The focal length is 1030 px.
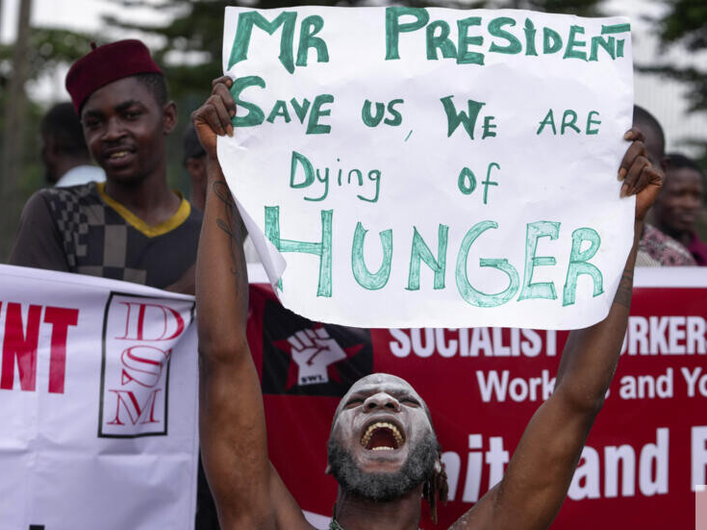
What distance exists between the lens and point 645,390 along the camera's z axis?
3.77 m

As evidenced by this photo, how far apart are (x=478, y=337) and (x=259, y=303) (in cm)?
81

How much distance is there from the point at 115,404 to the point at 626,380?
182 cm

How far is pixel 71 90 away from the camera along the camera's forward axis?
3704 mm

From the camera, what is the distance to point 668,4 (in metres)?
11.0

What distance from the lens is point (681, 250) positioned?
14.0 ft

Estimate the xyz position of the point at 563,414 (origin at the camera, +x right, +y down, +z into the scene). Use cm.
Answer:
(61, 43, 295)

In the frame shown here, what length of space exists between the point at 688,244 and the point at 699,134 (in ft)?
11.8

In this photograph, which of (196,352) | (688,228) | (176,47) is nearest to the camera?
(196,352)

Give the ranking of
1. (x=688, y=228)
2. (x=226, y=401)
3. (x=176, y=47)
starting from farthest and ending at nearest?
(x=176, y=47) > (x=688, y=228) > (x=226, y=401)

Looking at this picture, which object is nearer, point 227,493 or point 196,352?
point 227,493

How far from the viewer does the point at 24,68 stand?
14.4m

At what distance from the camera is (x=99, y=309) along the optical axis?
136 inches

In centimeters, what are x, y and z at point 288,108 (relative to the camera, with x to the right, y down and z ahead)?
(-18, -44, 290)

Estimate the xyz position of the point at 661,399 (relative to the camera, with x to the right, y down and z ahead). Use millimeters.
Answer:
(1144, 501, 3769)

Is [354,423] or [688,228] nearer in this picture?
[354,423]

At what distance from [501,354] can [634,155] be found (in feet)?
3.55

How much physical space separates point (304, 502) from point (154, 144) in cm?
138

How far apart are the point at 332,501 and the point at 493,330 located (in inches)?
33.5

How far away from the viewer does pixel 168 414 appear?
3505mm

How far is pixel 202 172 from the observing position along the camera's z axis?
4.68 m

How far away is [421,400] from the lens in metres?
3.20

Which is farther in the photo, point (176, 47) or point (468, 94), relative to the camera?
point (176, 47)
